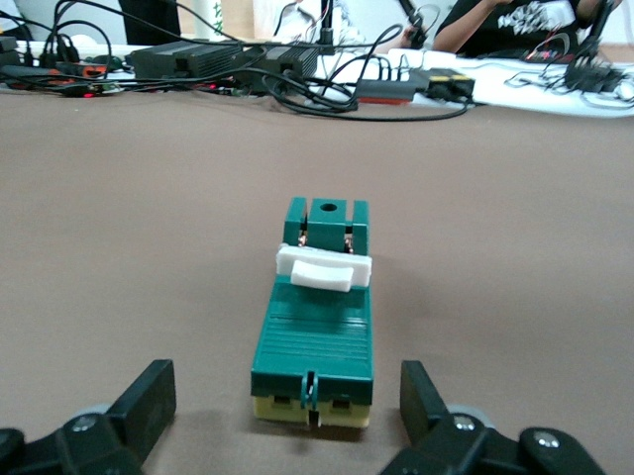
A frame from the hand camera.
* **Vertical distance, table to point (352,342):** 29 millimeters
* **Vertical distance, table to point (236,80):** 21 millimeters
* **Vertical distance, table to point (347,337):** 30 millimeters
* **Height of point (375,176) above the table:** 0 millimeters
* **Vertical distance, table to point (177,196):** 0 millimeters
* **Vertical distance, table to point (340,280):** 48 millimeters
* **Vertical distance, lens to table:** 137 millimeters
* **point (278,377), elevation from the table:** 28 millimeters
